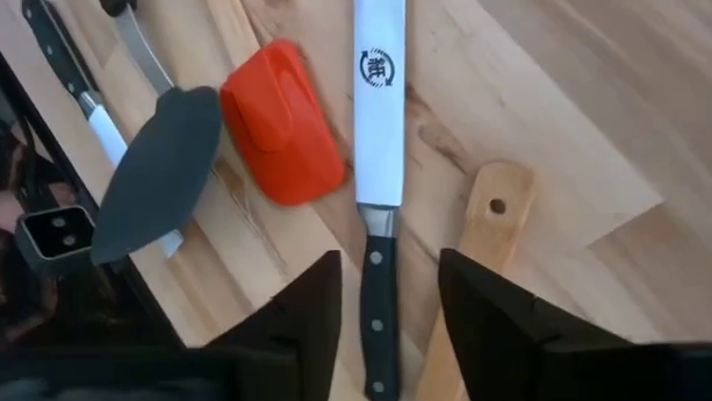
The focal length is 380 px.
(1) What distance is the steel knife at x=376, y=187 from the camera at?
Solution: 19.5 cm
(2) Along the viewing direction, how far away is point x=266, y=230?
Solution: 24.1 cm
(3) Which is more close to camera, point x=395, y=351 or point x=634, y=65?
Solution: point x=634, y=65
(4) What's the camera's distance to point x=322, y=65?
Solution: 20.7 cm
